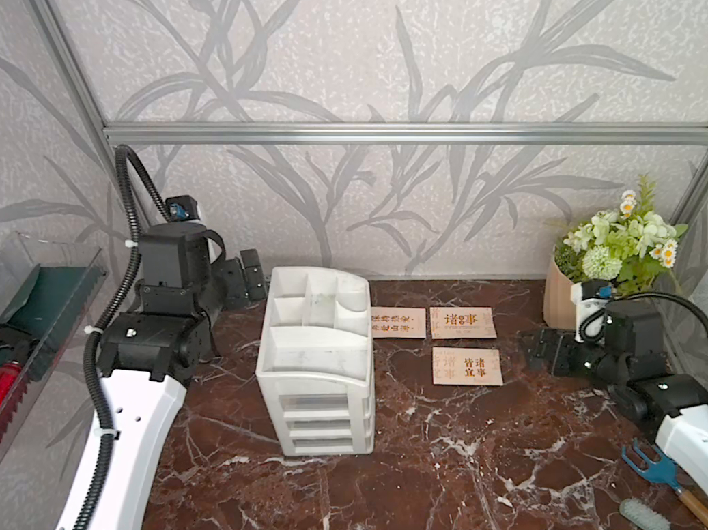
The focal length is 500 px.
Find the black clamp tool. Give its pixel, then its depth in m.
(22, 343), 0.667 m
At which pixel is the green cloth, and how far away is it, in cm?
(46, 307), 75.2 cm
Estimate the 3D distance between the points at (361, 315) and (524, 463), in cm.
41.1
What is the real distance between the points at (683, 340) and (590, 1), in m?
0.747
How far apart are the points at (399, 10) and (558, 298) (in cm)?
60.8
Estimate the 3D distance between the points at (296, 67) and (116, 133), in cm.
37.0
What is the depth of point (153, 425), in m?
0.449
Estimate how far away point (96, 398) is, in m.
0.441
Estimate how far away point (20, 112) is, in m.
0.777
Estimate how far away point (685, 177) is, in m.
1.061
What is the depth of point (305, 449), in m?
0.933
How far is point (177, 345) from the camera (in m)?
0.471
